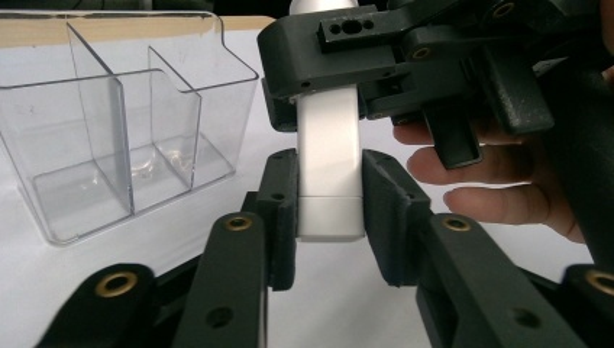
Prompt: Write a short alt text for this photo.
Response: Black gripper around a white object

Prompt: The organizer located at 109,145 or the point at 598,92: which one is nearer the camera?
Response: point at 598,92

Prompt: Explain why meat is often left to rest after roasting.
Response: Resting lets the juices settle back through the meat so that fewer run out when it is cut.

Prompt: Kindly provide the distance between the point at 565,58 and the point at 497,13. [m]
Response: 0.052

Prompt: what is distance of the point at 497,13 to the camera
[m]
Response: 0.092

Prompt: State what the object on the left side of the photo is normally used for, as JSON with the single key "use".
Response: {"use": "holding and sorting small items"}

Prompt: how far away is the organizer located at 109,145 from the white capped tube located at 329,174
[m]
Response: 0.119

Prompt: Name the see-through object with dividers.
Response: Clear plastic organizer

